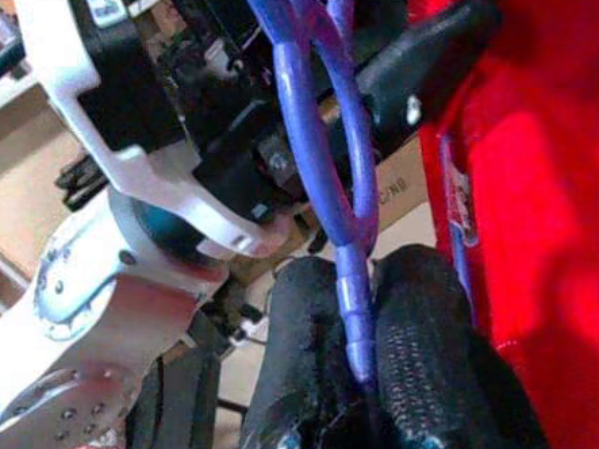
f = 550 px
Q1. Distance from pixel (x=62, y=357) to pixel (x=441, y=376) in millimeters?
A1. about 180 mm

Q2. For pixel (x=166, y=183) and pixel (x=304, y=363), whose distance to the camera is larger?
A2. pixel (x=166, y=183)

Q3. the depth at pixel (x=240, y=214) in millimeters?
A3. about 184 mm

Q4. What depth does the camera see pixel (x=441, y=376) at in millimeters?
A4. about 62 mm

